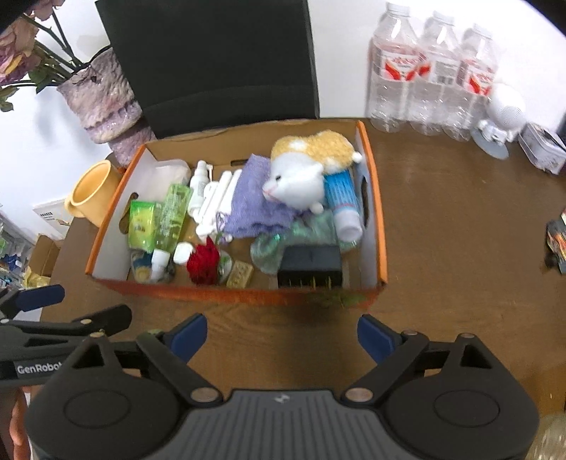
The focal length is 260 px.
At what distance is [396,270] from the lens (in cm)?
27.8

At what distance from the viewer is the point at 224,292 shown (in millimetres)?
232

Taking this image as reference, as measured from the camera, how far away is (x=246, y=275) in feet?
0.944

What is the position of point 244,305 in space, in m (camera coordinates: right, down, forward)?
(-0.044, 0.056, 0.284)

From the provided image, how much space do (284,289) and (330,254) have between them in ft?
0.216

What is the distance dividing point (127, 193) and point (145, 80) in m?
0.164

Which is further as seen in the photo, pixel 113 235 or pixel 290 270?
pixel 113 235

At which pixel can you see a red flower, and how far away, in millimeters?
[203, 264], 262 millimeters

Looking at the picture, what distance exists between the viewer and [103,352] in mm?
67

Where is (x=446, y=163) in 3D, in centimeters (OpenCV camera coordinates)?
(25.5, -14.4, 33.9)

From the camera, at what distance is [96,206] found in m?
0.329

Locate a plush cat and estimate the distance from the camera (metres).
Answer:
(301,177), 0.246 metres

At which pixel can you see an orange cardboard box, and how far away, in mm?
(212, 293), 240 mm

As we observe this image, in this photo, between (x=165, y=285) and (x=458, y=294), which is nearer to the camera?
(x=165, y=285)

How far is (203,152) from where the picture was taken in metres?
0.367

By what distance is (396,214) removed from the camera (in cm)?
31.0

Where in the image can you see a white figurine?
[501,117]

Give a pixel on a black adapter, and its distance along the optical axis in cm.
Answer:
(311,265), 23.6 cm

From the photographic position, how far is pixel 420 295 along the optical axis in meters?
0.260

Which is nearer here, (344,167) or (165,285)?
(165,285)

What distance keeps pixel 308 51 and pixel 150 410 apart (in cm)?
31.6

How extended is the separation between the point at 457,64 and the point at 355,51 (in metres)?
0.158
